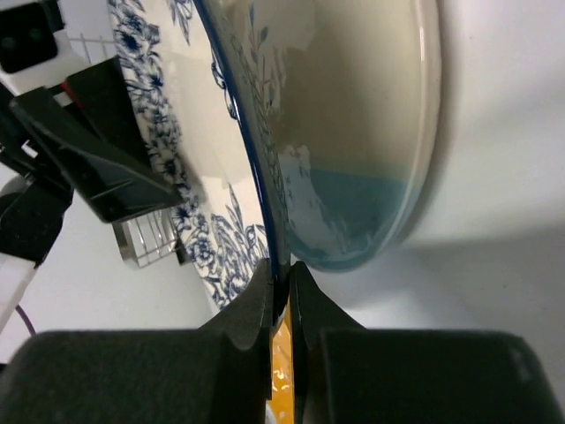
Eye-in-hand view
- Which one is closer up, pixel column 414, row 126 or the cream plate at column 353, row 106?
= pixel column 414, row 126
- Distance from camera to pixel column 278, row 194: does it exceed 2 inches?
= Yes.
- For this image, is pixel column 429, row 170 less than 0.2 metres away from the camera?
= Yes.
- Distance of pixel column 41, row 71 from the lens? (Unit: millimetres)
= 248
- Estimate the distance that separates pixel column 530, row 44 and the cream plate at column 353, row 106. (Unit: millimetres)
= 73
